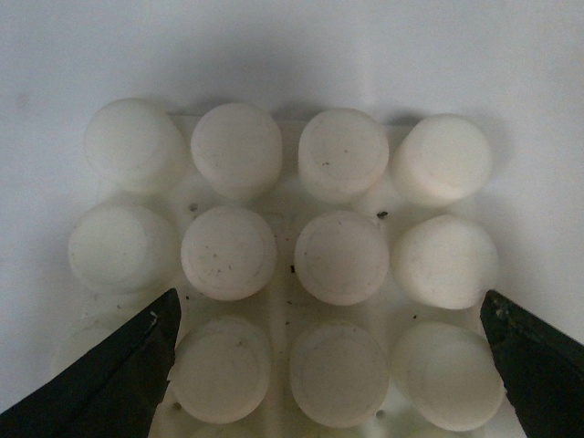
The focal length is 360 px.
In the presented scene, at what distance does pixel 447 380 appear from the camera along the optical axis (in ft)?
0.303

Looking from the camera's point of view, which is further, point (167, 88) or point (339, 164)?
point (167, 88)

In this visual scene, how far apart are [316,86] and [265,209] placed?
0.051 metres

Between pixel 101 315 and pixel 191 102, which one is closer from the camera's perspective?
pixel 101 315

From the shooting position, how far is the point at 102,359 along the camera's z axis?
0.072 m

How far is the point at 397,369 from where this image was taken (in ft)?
0.335

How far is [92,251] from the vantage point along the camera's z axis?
9.7cm

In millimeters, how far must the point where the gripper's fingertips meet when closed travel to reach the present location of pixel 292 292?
12

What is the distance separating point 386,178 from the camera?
11.4 centimetres

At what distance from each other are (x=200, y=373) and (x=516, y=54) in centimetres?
15.2

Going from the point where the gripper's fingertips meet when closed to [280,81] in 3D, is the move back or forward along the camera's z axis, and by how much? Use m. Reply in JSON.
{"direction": "forward", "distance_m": 0.030}

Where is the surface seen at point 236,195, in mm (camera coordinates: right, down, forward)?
(-16, -8, 108)

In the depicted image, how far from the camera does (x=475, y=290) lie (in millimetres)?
98

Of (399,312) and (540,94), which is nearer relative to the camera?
(399,312)

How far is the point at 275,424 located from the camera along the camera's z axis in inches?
4.09

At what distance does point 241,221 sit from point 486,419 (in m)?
0.081

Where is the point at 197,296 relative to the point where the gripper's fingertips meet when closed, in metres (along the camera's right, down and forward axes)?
(-0.036, -0.001, 0.007)

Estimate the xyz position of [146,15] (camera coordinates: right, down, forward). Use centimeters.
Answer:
(-5.4, -7.7, 13.4)

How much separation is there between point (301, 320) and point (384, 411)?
0.036 metres

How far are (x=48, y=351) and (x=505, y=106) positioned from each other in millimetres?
178

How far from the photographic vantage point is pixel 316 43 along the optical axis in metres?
0.132

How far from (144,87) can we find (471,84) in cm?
11.8

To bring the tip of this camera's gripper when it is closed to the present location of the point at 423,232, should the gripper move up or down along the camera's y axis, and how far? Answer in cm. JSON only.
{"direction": "up", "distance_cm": 2.0}

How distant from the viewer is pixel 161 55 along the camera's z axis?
5.18 inches

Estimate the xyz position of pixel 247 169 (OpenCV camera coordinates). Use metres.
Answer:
(-0.012, -0.015, 0.100)
